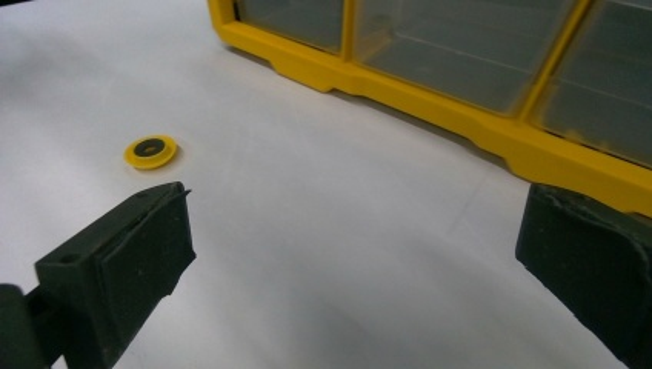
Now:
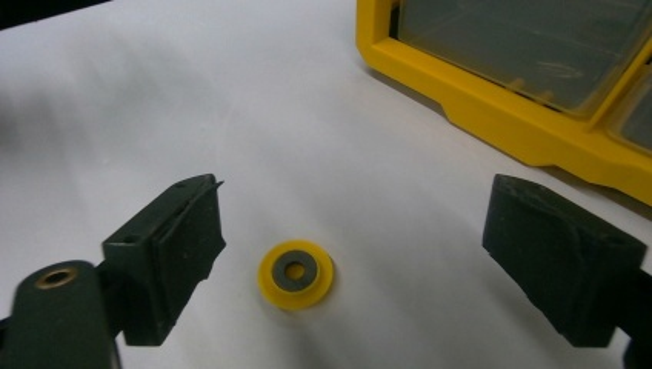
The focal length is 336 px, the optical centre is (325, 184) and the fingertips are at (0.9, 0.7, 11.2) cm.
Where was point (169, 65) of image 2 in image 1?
[65, 48]
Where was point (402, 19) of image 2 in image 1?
[240, 6]
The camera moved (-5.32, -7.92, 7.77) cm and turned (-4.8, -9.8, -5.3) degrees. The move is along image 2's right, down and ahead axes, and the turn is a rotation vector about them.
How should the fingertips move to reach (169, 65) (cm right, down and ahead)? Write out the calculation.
In image 1: (65, 48)
Lens distortion: small
Corrected for the turn = (65, 48) rotated by (4.8, 9.8, 5.3) degrees = (152, 11)
Parallax in y = 11 − 65 = -54 px
Pixels from centre = 11 − 184 = -173 px
Depth = (focal length × move down − pixels from centre × move ahead) / parallax = (336 × (-7.92) − (-173) × 7.77) / (-54) = (-2661.12 − (-1344.21)) / (-54) = -1316.91 / (-54) = 24.4 cm
Right of the camera = (x − centre x) × depth / focal length = (169 − 325) × 24.4 / 336 = -11.3 cm
Down from the camera = (y − centre y) × depth / focal length = (65 − 184) × 24.4 / 336 = -8.6 cm
From the fingertips = (right, down, depth) − fingertips = (-11.3, -8.6, 24.4) − (0.9, 0.7, 11.2) = (-12.2, -9.3, 13.2) cm
Is that point where the fingertips would close? no
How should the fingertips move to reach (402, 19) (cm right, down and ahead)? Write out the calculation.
In image 1: (240, 6)
Lens distortion: small
Corrected for the turn = (240, 6) rotated by (4.8, 9.8, 5.3) degrees = (315, -32)
Parallax in x = 315 − 402 = -87 px
Pixels from centre = 315 − 325 = -10 px
Depth = (focal length × move right − pixels from centre × move ahead) / parallax = (336 × (-5.32) − (-10) × 7.77) / (-87) = (-1787.52 − (-77.7)) / (-87) = -1709.82 / (-87) = 19.7 cm
Right of the camera = (x − centre x) × depth / focal length = (402 − 325) × 19.7 / 336 = 4.5 cm
Down from the camera = (y − centre y) × depth / focal length = (19 − 184) × 19.7 / 336 = -9.7 cm
From the fingertips = (right, down, depth) − fingertips = (4.5, -9.7, 19.7) − (0.9, 0.7, 11.2) = (3.6, -10.4, 8.5) cm
Is that point where the fingertips would close? no
